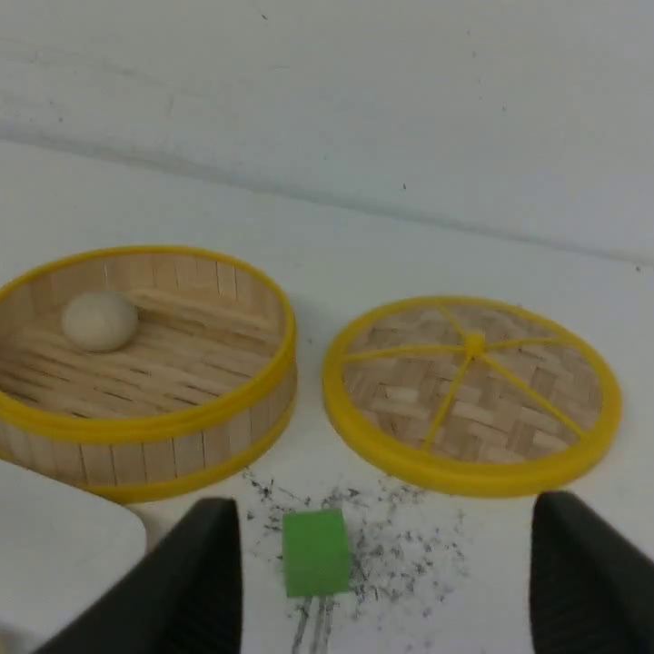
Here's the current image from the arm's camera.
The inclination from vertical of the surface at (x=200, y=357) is 89 degrees.
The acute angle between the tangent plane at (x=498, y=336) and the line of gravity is 80 degrees.
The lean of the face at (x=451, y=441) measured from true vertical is 77 degrees.
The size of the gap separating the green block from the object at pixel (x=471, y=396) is 73 millimeters.
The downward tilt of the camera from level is 35 degrees.
